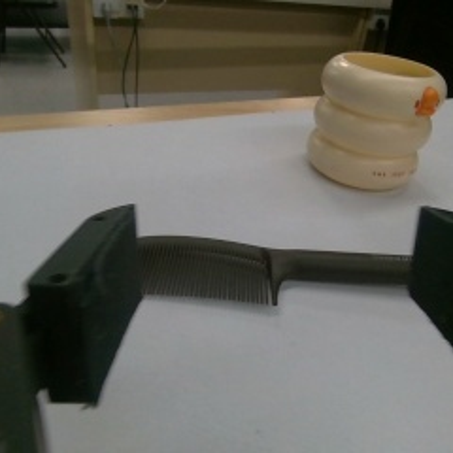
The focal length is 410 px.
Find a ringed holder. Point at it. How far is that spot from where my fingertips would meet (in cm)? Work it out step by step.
Where the fingertips would meet: at (268, 253), depth ≈ 11.4 cm
Ringed holder: at (374, 117), depth ≈ 32.8 cm
Ahead = object depth − fingertip depth = 32.8 − 11.4 = 21.4 cm
Right of the fingertips ≈ 10.3 cm
Down from the fingertips ≈ -9.5 cm
Distance = √(ahead² + right² + down²) = √(21.4² + 10.3² + (-9.5)²) = 25.6 cm
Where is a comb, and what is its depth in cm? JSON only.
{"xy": [240, 267], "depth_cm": 25.0}
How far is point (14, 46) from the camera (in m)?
3.185
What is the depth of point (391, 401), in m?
0.195
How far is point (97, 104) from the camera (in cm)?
155.9
